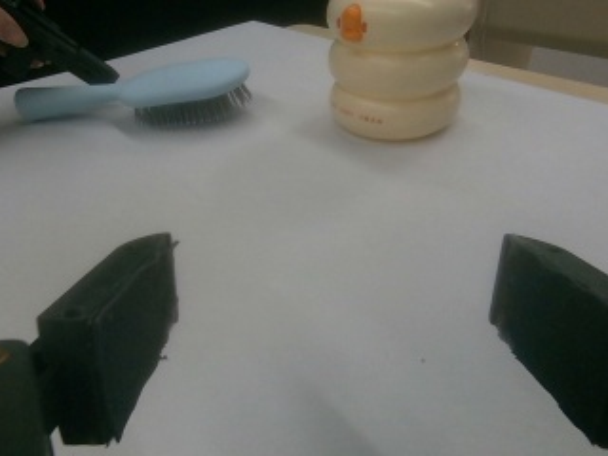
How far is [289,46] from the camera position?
53.2 cm

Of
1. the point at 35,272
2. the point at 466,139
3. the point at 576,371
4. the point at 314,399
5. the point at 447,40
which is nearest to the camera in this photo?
the point at 576,371

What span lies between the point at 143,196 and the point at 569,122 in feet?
1.085

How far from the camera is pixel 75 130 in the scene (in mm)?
369

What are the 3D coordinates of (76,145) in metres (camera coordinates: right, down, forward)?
(-0.194, -0.070, 0.346)

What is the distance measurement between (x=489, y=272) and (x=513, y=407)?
0.072 metres

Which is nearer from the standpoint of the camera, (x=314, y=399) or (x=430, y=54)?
(x=314, y=399)

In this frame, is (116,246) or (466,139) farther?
(466,139)

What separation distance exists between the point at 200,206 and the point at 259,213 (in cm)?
4.1

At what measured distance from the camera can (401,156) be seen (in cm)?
30.3

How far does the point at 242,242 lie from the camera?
23.7cm

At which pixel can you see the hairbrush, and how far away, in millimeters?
(151, 88), 341 millimeters

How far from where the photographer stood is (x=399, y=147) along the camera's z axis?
1.027ft

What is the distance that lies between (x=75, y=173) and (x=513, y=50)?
176.9 cm

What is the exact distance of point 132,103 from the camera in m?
0.346

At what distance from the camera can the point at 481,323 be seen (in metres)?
0.185

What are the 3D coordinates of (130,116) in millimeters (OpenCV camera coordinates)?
(-165, -105, 386)

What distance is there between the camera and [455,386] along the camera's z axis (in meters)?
0.162
